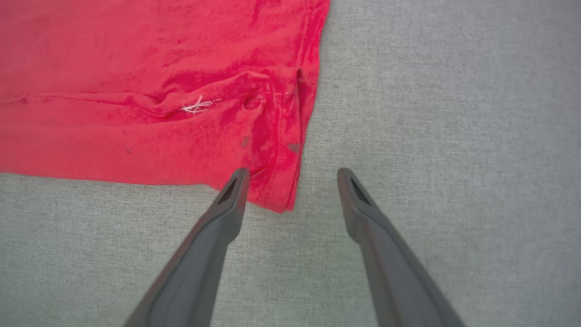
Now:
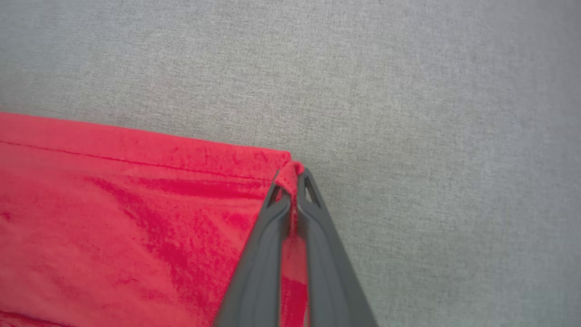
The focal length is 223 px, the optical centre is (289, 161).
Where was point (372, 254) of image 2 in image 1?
[404, 136]
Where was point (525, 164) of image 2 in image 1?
[527, 50]
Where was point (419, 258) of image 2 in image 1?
[447, 136]
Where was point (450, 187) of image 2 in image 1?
[465, 71]
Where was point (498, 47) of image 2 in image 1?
out of view
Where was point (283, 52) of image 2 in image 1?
out of view
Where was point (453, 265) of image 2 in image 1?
[479, 139]
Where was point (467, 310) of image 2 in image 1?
[498, 180]
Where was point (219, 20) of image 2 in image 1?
out of view
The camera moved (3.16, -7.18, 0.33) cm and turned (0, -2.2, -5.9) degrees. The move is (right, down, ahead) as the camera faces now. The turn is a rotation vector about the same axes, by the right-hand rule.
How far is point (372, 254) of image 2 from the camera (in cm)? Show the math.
Match in image 1: (404, 136)
Lens distortion: small
Without the rotation = (404, 136) rotated by (0, 2.2, 5.9) degrees = (417, 148)
Parallax in y = 148 - 254 = -106 px
Pixels from centre = 148 - 161 = -13 px
Depth = (focal length * move down - pixels from centre * move ahead) / parallax = (223 * (-7.18) - (-13) * 0.33) / (-106) = (-1601.14 - (-4.29)) / (-106) = -1596.85 / (-106) = 15.1 cm
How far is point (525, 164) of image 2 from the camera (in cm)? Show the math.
Match in image 1: (527, 50)
Lens distortion: too large to triangulate
Depth by eye ≈ 15.8 cm
